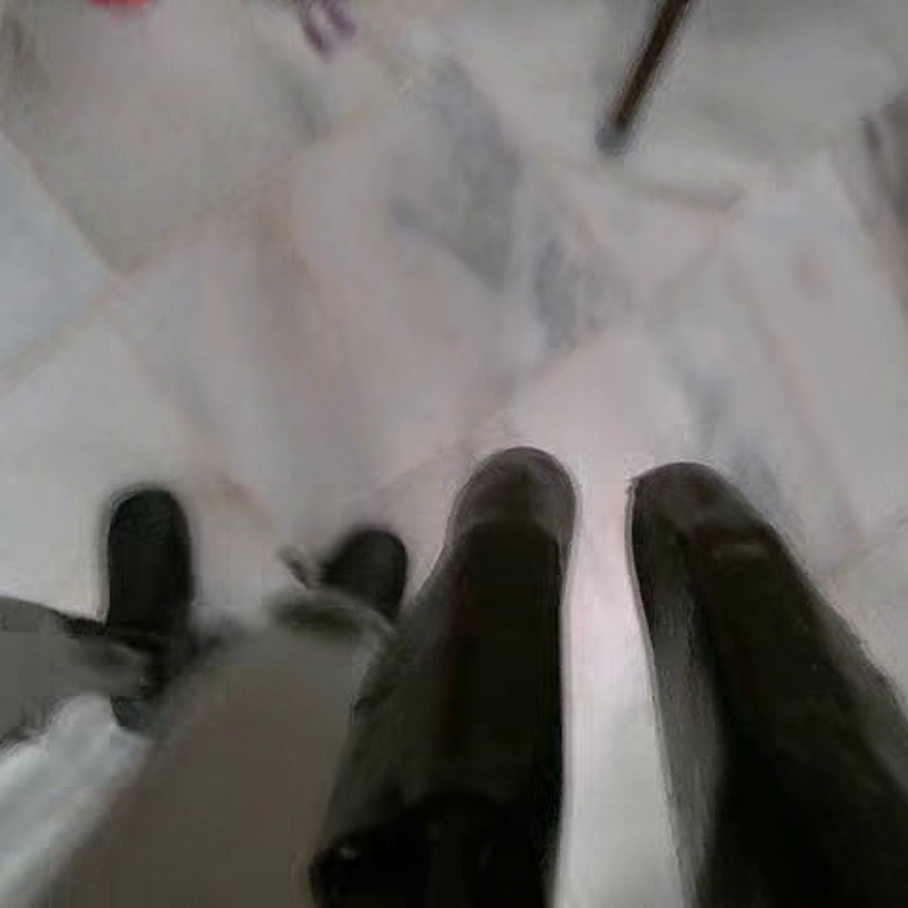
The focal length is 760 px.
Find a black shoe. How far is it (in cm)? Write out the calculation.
Location: (367, 566)
Edge pixels: (335, 549), (405, 583)
Size in the image = sqrt((405 - 335)^2 + (583 - 549)^2) = 78 px
Physical size ≈ 6.5 cm
Depth = focal length * physical size / size in the image = 760 * 6.5 / 78 = 63.3 cm
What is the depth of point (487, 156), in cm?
63.5
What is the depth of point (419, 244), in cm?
63.2
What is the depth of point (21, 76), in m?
0.607
